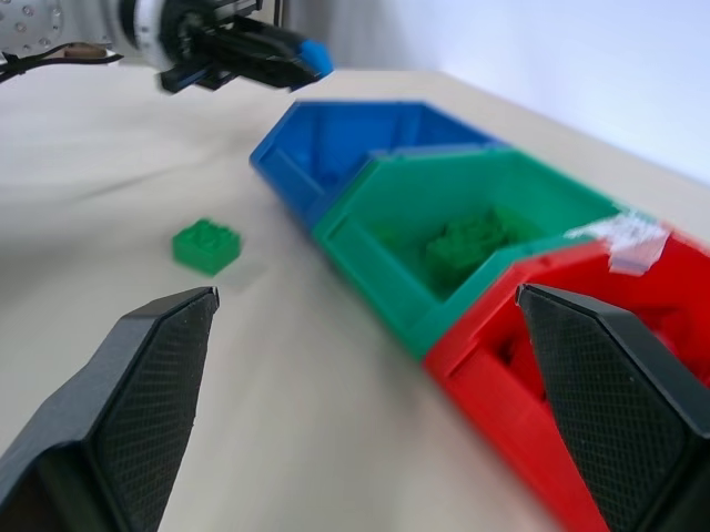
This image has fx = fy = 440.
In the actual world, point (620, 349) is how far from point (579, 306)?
0.013 meters
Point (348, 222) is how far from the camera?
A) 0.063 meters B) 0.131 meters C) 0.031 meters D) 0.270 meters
D
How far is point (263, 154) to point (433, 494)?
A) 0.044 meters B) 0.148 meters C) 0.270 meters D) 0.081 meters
C
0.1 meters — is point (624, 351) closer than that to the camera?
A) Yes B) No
A
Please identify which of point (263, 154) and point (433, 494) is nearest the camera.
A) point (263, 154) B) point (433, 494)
B
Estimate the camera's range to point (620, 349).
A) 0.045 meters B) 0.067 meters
B
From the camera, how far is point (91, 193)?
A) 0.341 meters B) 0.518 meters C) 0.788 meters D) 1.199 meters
A
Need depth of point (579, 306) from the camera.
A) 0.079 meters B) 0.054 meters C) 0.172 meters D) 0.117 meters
A
